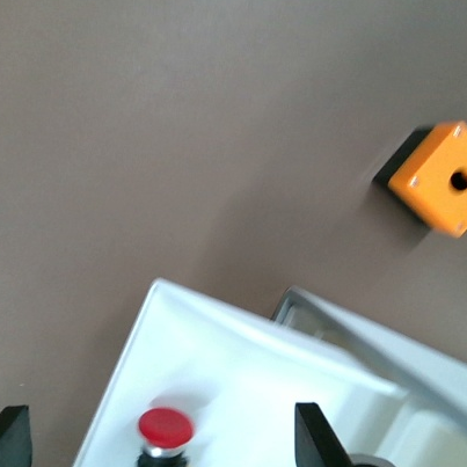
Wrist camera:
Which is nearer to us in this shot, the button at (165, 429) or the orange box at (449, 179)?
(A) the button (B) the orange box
(A) the button
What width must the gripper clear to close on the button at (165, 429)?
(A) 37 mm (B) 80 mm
(A) 37 mm
